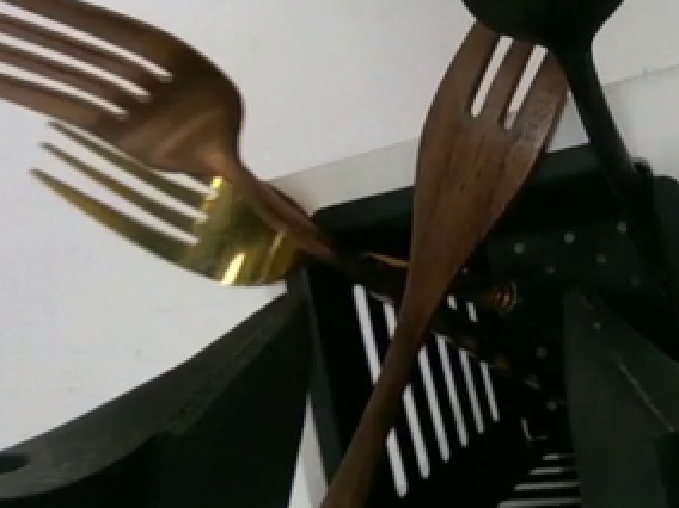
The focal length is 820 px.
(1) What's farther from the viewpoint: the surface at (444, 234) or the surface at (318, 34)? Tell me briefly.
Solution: The farther one is the surface at (318, 34).
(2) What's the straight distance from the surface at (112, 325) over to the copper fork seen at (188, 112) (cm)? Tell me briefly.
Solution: Estimated: 25.0 centimetres.
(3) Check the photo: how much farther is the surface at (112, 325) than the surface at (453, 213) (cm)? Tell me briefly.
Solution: The gap is 23.1 centimetres.
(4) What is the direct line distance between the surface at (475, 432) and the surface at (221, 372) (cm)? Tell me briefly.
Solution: approx 13.8 centimetres
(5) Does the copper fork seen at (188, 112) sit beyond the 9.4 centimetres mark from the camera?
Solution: yes
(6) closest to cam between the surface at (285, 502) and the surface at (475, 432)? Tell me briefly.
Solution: The surface at (285, 502) is closer.
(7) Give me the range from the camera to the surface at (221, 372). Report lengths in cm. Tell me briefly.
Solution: The depth is 10.6 centimetres.
